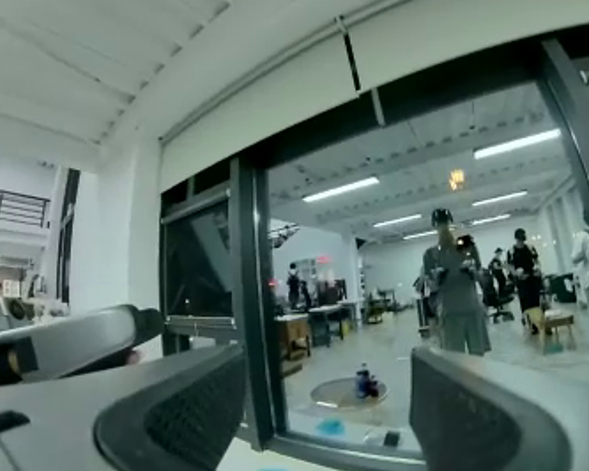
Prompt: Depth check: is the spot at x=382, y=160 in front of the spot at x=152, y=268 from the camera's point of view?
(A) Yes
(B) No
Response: (B)

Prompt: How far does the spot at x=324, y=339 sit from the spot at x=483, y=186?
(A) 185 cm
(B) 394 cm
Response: (B)

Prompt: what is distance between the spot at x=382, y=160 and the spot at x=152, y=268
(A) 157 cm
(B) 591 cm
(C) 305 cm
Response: (C)

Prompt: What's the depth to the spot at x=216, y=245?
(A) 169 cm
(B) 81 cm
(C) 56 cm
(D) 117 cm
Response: (A)

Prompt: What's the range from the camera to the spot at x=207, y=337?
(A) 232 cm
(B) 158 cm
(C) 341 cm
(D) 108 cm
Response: (B)

